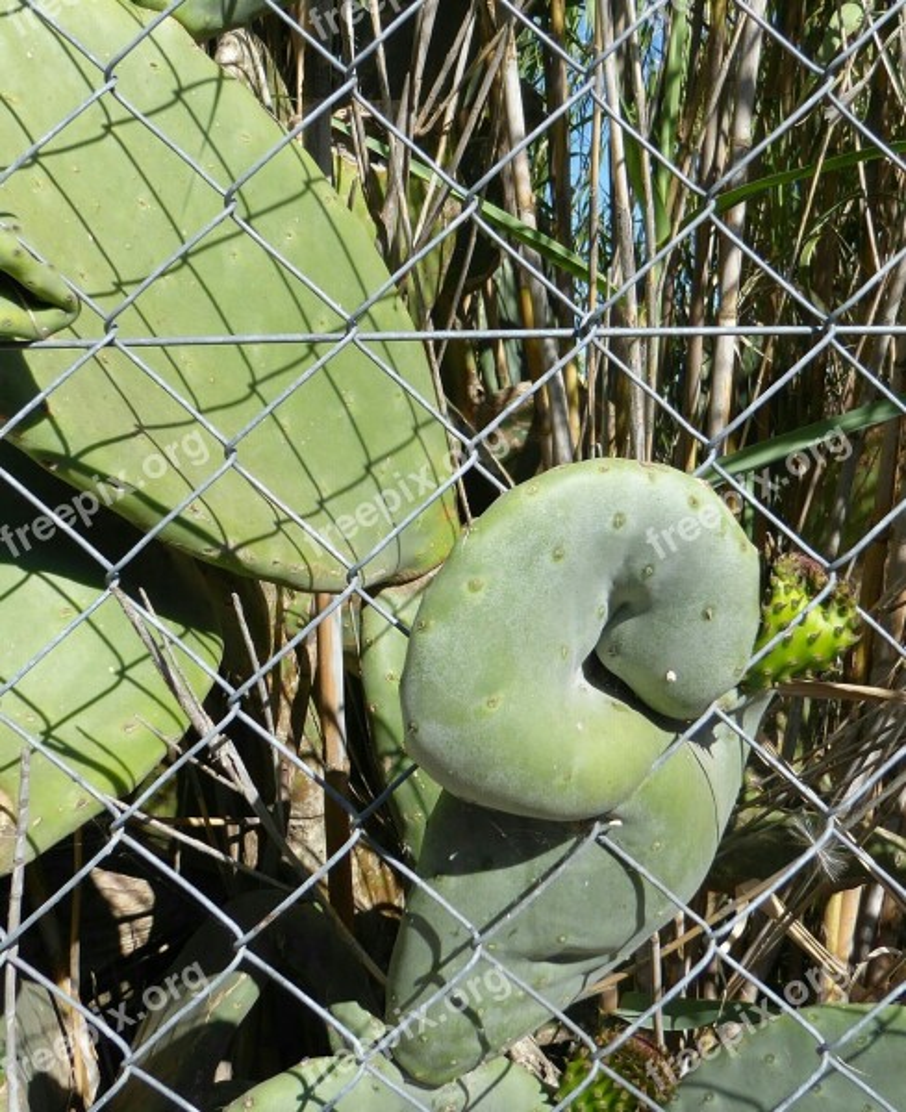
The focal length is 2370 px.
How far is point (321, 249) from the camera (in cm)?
80.8
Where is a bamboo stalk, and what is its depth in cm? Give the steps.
Position in the image: (334, 751)
Opposite edges: (327, 595), (349, 925)
Size in pixels = √((349 - 327)² + (925 - 595)²) = 331 px
Real size ≈ 12.5 cm
Depth = focal length · real size / size in pixels = 2370 · 12.5 / 331 = 89.5 cm
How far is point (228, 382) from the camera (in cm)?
78.6
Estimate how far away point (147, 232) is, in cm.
77.6
